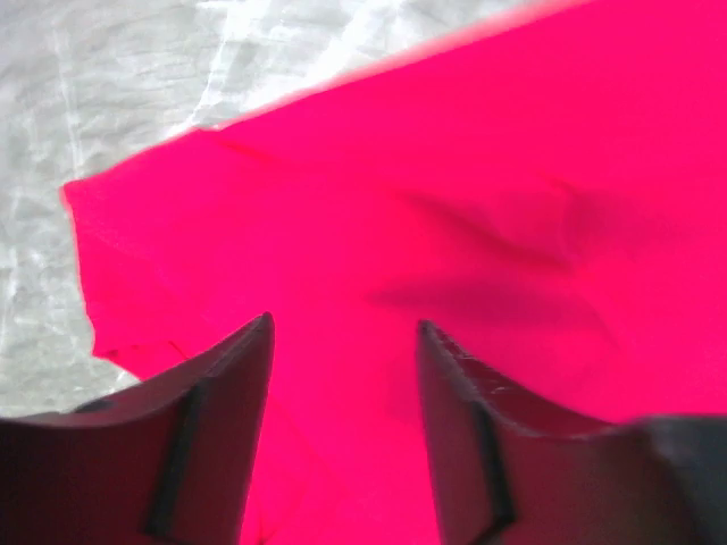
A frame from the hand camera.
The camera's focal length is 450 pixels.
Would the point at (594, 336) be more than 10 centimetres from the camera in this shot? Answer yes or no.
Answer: yes
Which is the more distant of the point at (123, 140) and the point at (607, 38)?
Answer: the point at (123, 140)
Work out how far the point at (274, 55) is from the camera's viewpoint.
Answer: 20.8 centimetres
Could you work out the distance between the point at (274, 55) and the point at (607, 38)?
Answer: 14.7 centimetres
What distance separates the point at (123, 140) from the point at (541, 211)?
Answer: 20.5 centimetres
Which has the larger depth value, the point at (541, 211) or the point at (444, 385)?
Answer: the point at (541, 211)
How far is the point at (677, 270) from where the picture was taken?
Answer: 20.3 centimetres
